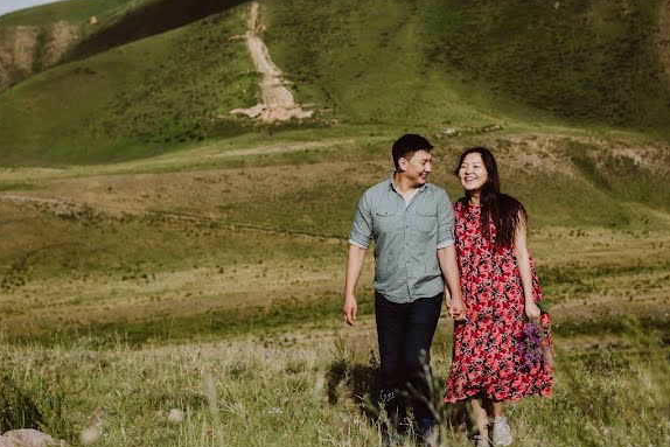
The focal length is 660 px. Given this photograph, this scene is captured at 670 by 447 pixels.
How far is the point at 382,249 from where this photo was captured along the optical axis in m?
6.41

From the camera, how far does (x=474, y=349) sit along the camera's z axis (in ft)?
21.9

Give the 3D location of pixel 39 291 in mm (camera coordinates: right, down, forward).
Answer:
(-13672, 3082, 32789)

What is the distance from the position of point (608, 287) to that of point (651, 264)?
7723 mm

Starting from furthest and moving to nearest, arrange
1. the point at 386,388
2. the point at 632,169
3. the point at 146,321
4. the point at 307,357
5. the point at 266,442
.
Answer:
the point at 632,169
the point at 146,321
the point at 307,357
the point at 386,388
the point at 266,442

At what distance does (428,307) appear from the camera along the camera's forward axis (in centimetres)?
634

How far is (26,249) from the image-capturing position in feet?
127

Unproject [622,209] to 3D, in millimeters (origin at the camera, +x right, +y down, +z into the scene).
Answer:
(24688, -1140, 54378)

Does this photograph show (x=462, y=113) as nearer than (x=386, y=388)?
No

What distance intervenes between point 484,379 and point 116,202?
4364 cm

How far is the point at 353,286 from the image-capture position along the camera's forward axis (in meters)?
6.62

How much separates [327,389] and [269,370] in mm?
1476

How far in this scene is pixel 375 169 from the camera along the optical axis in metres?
55.9

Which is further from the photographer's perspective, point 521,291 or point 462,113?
point 462,113

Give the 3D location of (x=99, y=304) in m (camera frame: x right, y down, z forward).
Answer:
(-10.04, 3.41, 30.07)

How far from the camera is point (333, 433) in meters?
5.71

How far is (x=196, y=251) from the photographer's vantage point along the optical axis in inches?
1581

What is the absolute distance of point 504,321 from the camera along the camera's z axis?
6.70m

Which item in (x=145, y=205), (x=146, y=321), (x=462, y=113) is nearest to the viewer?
(x=146, y=321)

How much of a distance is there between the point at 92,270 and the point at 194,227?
8.21 m

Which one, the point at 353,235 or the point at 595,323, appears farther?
the point at 595,323

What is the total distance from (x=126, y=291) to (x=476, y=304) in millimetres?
28088

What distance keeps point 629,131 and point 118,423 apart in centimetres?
7405
